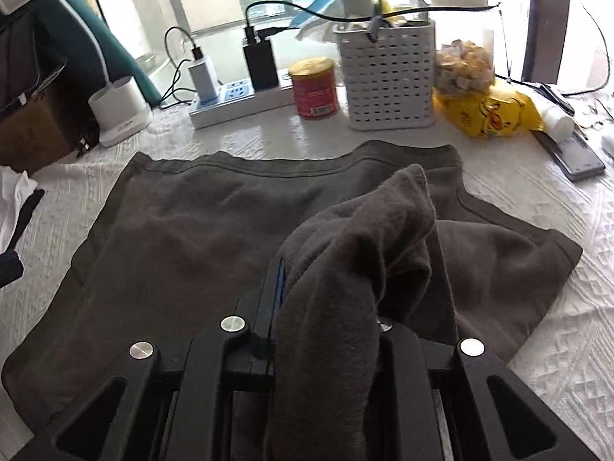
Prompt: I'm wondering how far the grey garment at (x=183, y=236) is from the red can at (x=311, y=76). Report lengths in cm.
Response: 21.6cm

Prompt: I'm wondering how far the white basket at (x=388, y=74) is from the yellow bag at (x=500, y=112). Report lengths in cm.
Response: 12.3cm

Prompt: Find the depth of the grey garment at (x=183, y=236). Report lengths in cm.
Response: 24.2cm

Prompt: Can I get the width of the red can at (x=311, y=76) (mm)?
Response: 50mm

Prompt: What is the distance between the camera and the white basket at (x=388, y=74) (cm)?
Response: 27.6cm

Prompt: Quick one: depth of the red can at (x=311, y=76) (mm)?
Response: 325mm

